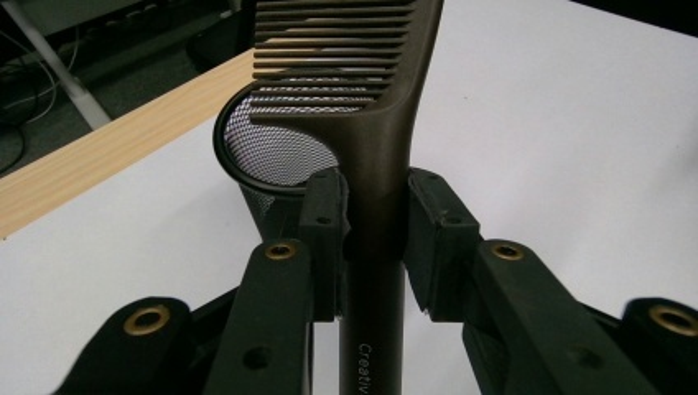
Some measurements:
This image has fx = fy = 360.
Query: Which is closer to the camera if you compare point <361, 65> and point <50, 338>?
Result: point <361, 65>
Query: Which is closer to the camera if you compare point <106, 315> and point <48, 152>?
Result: point <106, 315>
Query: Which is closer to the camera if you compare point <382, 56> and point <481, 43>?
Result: point <382, 56>
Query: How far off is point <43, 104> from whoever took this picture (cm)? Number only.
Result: 136.6
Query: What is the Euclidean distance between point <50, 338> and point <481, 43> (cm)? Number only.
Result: 44.0
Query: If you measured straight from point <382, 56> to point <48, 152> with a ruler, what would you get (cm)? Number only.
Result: 152.9
